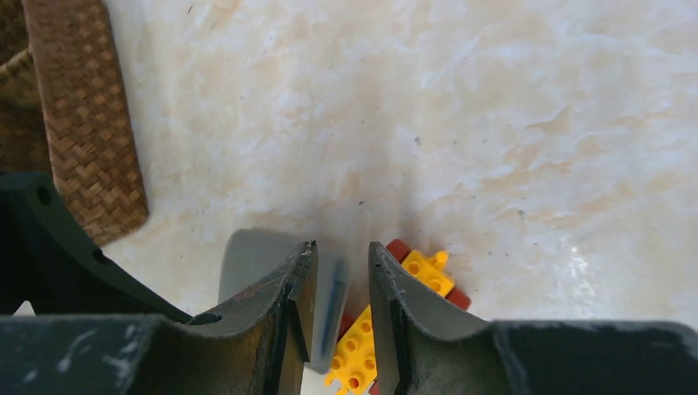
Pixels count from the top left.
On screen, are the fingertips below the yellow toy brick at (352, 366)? no
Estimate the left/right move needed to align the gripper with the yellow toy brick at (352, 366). right: 6 mm
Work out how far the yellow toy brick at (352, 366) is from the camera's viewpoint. ~225 mm
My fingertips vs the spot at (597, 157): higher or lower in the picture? lower
